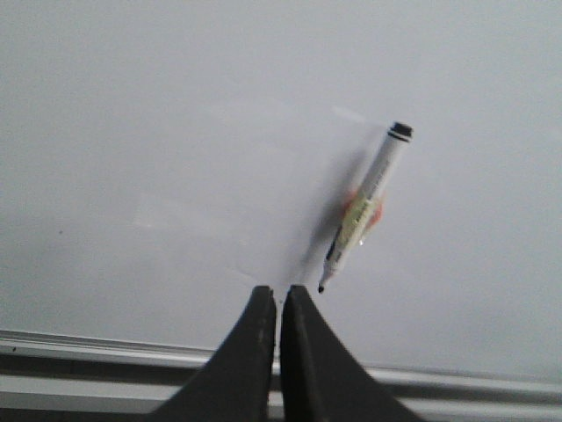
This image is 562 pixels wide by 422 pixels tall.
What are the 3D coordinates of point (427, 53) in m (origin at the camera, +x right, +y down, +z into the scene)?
(0.089, -0.086, 0.267)

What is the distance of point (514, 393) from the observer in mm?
472

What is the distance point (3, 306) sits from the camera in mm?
288

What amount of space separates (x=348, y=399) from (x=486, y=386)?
0.46 m

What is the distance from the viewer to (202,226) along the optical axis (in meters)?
0.29

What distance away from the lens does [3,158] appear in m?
0.24

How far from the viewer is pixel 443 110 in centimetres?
28.8

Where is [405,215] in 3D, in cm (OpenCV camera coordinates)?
(9.2, 1.6, 32.3)

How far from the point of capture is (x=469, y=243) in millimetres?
348

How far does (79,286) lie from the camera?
0.29m

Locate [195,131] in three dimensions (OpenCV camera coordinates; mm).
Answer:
(-52, -37, 259)

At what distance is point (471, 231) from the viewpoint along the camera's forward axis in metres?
0.34

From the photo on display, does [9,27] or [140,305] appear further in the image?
[140,305]

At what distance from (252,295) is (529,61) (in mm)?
270

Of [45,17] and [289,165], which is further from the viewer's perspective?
[289,165]

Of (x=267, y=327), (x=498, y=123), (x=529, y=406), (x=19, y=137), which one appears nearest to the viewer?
(x=267, y=327)

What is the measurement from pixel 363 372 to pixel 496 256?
0.33 m

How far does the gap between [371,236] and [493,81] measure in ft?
0.43

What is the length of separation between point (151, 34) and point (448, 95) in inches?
7.32

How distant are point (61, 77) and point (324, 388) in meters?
0.22

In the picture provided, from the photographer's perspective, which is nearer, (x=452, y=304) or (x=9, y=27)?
(x=9, y=27)

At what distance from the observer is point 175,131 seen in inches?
10.10

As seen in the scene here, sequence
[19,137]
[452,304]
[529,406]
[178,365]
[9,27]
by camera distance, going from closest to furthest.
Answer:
[9,27] < [19,137] < [178,365] < [452,304] < [529,406]
